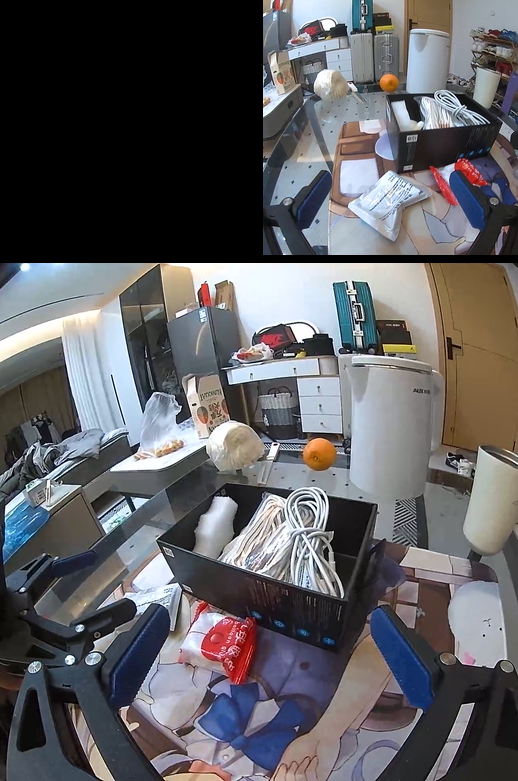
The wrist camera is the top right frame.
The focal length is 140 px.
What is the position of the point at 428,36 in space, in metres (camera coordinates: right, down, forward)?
(0.108, -0.262, 0.334)

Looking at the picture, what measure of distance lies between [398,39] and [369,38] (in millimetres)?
378

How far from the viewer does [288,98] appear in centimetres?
78.3

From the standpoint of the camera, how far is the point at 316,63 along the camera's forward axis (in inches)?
63.14

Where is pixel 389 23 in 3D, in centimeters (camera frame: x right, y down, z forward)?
(-1.3, -144.1, 156.0)

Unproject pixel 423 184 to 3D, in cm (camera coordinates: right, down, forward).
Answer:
(4.5, 7.7, 17.6)

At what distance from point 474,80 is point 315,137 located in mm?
1992

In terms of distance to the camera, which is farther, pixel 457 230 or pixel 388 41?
pixel 388 41

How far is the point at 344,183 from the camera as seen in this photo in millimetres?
175

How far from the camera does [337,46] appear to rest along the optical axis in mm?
1517

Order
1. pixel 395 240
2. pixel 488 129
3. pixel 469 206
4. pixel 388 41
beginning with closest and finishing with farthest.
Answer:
1. pixel 469 206
2. pixel 395 240
3. pixel 488 129
4. pixel 388 41

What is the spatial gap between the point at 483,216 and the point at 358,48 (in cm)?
192.8

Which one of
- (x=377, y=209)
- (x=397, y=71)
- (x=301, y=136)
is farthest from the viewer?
(x=397, y=71)

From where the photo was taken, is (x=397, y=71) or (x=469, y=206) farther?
(x=397, y=71)

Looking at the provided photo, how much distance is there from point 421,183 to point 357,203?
0.287 ft

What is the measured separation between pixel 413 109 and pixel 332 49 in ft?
5.89

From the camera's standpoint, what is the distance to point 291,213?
0.169ft

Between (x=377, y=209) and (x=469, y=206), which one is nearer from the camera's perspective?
(x=469, y=206)

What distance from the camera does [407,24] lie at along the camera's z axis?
1865 mm

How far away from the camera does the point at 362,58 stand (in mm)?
1672

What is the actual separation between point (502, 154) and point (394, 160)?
22.1 cm

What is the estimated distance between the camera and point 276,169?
0.19 m

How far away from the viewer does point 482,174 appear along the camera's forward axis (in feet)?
0.59
